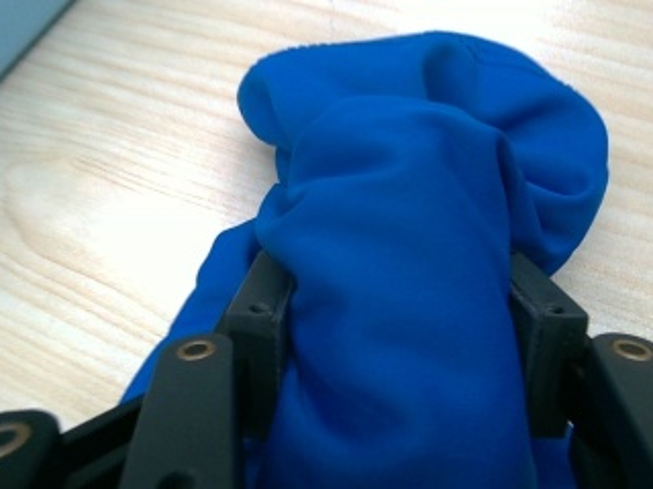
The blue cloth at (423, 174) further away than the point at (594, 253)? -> No.
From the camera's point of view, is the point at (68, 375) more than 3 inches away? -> Yes.
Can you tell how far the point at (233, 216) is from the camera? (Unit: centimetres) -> Somewhere near 13.1 centimetres.
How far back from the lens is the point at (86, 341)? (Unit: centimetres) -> About 11.9 centimetres from the camera.
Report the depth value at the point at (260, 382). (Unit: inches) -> Depth: 2.9 inches.
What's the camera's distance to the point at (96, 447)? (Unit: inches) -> Looks like 2.5 inches.
